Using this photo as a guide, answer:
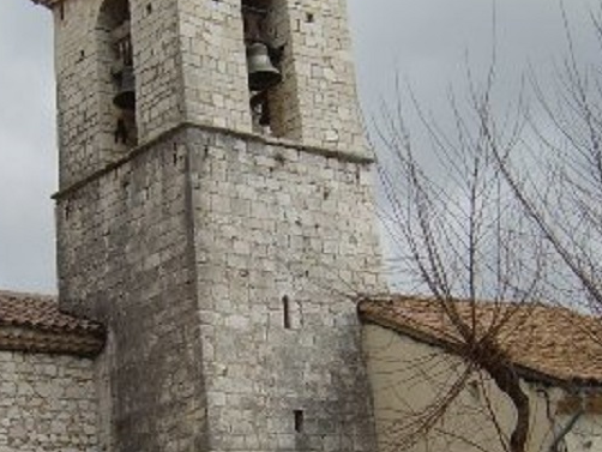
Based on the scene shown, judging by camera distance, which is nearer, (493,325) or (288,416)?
(493,325)

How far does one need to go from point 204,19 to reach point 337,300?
3757 mm

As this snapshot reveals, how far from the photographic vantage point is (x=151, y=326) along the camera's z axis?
18.0m

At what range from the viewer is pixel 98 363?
731 inches

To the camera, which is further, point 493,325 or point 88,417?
point 88,417

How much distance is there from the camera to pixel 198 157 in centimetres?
1812

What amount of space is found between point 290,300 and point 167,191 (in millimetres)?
1935

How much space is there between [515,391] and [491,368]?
0.36m

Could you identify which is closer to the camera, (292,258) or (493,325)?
(493,325)

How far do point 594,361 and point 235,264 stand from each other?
4.22 meters

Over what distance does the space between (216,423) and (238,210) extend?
2.65m

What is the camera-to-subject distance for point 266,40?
20153mm

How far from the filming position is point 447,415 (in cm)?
1718

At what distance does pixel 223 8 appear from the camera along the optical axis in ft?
63.3

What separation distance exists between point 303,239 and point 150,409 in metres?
2.82

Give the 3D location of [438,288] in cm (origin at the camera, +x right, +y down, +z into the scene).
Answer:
(116, 53, 1328)

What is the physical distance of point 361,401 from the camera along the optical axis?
18404mm

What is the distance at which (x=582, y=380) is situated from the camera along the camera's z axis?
15.5 meters

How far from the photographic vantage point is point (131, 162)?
1888 centimetres

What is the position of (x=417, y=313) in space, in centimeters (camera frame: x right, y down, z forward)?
(139, 105, 1866)

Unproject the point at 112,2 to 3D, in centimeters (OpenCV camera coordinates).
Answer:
(-246, -290, 2039)
